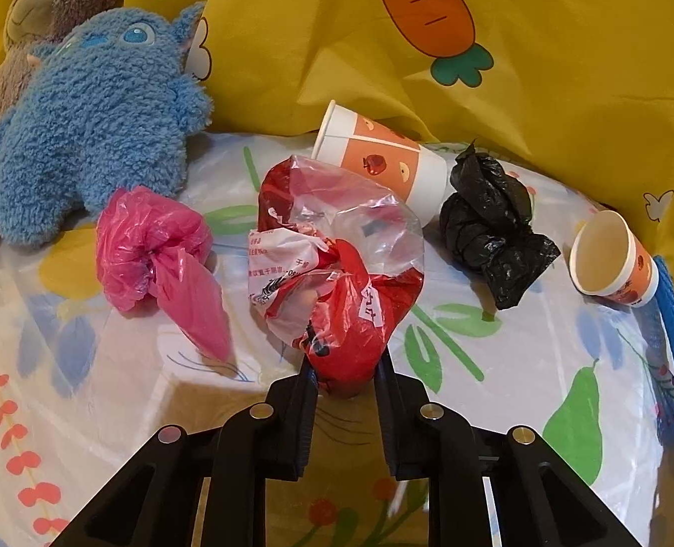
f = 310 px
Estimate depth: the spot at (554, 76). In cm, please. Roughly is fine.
Approximately 19 cm.
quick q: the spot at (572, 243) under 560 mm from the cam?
Yep.
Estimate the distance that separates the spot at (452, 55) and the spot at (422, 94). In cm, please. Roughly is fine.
Approximately 6 cm.
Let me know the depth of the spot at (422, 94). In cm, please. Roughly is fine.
Approximately 27 cm.
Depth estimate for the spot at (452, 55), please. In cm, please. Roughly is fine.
Approximately 23 cm.
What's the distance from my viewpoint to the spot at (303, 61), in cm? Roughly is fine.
Approximately 17 cm.
